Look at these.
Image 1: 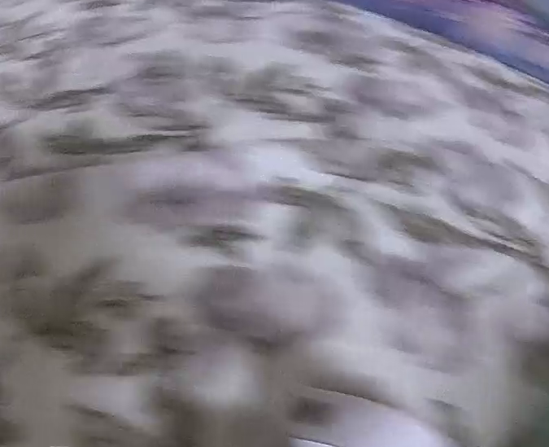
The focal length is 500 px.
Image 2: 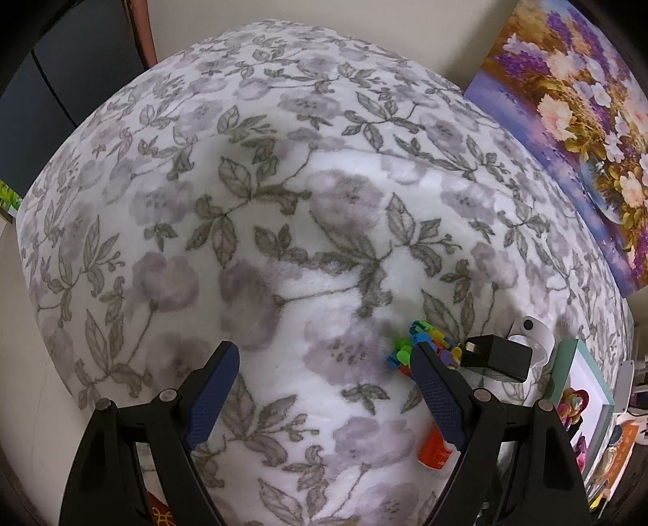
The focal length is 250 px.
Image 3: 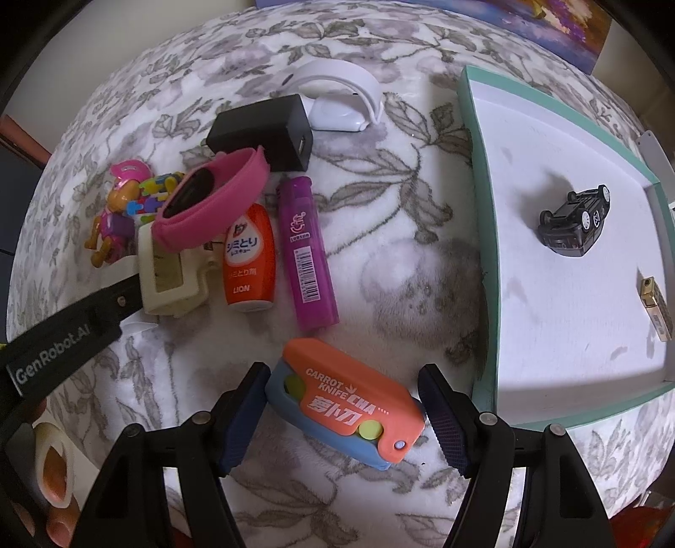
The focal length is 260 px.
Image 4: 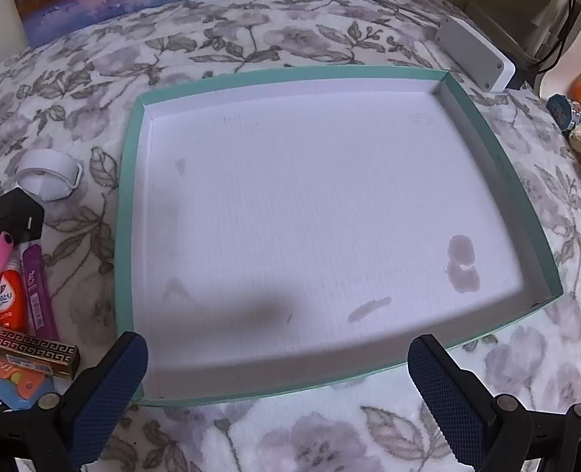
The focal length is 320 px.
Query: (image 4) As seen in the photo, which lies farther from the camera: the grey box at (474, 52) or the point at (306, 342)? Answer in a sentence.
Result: It would be the grey box at (474, 52).
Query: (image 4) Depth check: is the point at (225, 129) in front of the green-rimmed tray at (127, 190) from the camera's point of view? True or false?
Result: false
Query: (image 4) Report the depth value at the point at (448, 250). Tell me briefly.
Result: 20.4 centimetres, roughly.
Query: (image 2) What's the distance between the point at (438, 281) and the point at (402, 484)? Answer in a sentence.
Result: I'd say 17.7 centimetres.
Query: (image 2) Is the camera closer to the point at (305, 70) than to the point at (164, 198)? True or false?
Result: false
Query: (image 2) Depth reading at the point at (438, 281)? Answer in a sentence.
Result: I'd estimate 19.3 centimetres.
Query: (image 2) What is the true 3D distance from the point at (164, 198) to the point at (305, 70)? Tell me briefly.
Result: About 25.8 centimetres apart.
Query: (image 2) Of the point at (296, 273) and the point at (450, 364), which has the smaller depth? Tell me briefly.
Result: The point at (450, 364), by the look of it.
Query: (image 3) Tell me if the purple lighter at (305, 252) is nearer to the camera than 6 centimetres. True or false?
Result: false
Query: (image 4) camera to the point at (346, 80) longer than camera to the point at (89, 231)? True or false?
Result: true
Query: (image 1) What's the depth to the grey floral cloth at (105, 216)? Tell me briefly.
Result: Close to 24.9 centimetres.
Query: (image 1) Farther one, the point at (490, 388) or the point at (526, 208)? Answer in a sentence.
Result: The point at (526, 208) is the farther one.
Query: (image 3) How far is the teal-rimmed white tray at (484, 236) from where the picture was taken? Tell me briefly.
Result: 11.4 centimetres.
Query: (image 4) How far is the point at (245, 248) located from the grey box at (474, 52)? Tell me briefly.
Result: About 35.0 centimetres.
